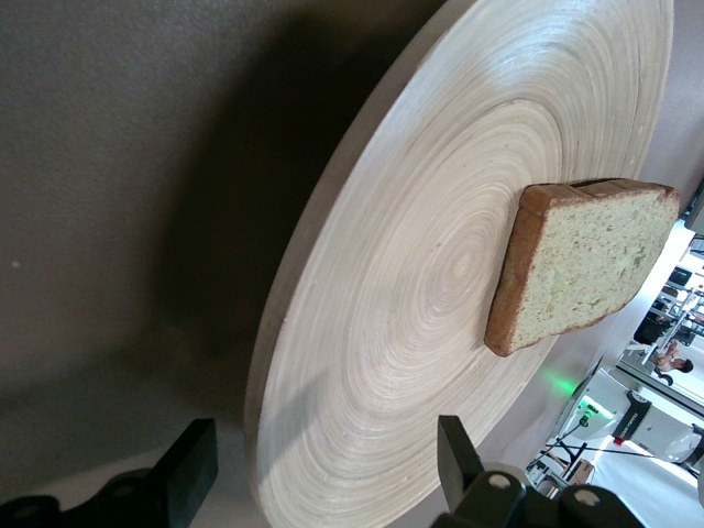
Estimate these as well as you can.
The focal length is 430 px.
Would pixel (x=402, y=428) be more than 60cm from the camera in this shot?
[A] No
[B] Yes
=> [A]
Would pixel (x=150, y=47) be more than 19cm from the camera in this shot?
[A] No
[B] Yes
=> [A]
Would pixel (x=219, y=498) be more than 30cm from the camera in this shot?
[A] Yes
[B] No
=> [B]
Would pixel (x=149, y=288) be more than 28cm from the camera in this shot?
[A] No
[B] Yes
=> [A]
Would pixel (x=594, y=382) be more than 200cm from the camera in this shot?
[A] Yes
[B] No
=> [B]
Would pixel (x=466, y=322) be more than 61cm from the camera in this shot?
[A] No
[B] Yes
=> [A]
